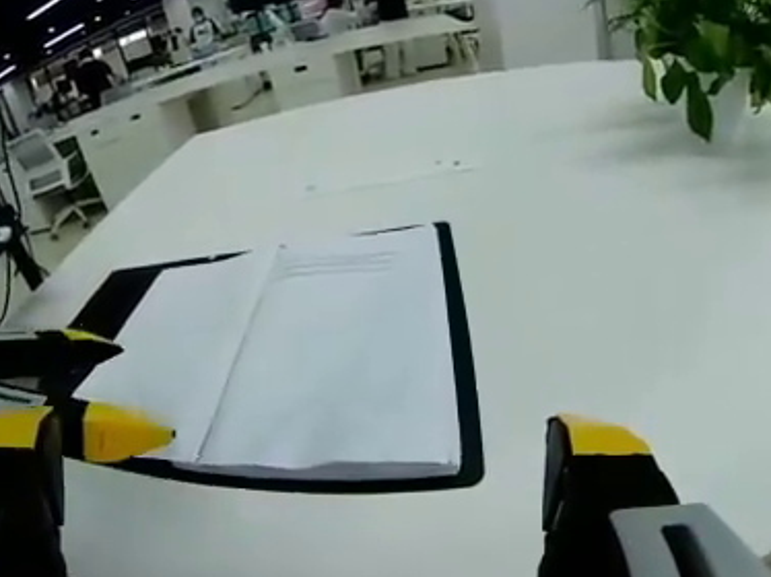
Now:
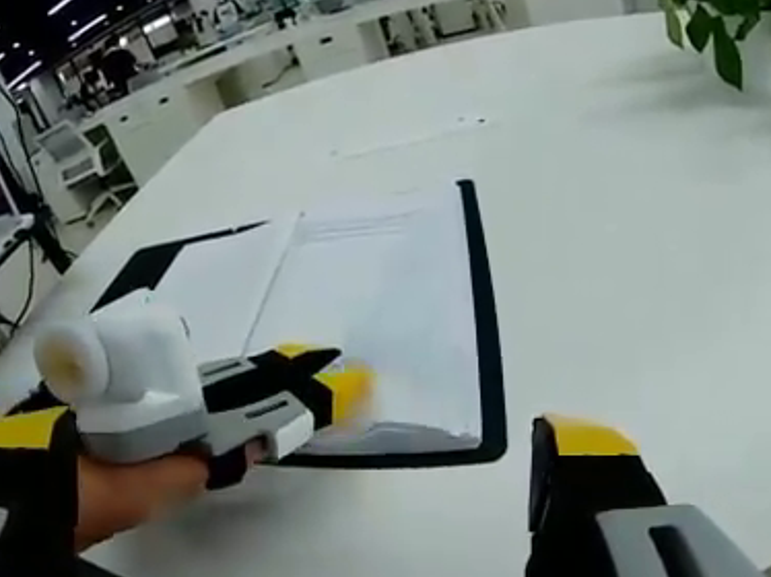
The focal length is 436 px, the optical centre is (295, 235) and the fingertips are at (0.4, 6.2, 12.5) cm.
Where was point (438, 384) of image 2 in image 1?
[418, 416]
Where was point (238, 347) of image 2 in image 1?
[221, 377]
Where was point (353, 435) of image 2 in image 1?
[339, 463]
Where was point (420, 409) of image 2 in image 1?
[403, 439]
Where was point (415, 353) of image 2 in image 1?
[396, 387]
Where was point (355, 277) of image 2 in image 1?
[336, 312]
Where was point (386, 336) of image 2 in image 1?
[368, 371]
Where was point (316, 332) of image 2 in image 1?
[299, 365]
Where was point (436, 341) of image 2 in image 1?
[415, 375]
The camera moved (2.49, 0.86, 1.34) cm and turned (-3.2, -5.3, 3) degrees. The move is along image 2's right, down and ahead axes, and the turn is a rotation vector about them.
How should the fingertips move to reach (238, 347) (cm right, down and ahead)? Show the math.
Same point in image 1: (221, 377)
Lens distortion: small
Corrected for the turn = (221, 377) rotated by (3.2, 5.3, -3) degrees = (269, 352)
Shift in x = 269 - 238 = 31 px
Pixels from centre = 269 - 295 = -26 px
Depth = (focal length * move right - pixels from centre * move ahead) / shift = (436 * 2.49 - (-26) * 1.34) / 31 = (1085.64 - (-34.84)) / 31 = 1120.48 / 31 = 36.1 cm
Right of the camera: about -4.9 cm
Down from the camera: about 9.5 cm
From the fingertips = (right, down, depth) - fingertips = (-4.9, 9.5, 36.1) - (0.4, 6.2, 12.5) = (-5.3, 3.3, 23.6) cm
Between the fingers? no
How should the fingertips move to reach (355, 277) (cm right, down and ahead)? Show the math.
Same point in image 1: (336, 312)
Lens distortion: small
Corrected for the turn = (336, 312) rotated by (3.2, 5.3, -3) degrees = (380, 285)
Shift in x = 380 - 355 = 25 px
Pixels from centre = 380 - 295 = 85 px
Depth = (focal length * move right - pixels from centre * move ahead) / shift = (436 * 2.49 - 85 * 1.34) / 25 = (1085.64 - 113.9) / 25 = 971.74 / 25 = 38.9 cm
Right of the camera = (x - centre x) * depth / focal length = (355 - 295) * 38.9 / 436 = 5.4 cm
Down from the camera = (y - centre y) * depth / focal length = (277 - 235) * 38.9 / 436 = 3.7 cm
From the fingertips = (right, down, depth) - fingertips = (5.4, 3.7, 38.9) - (0.4, 6.2, 12.5) = (5.0, -2.5, 26.4) cm
Between the fingers? no
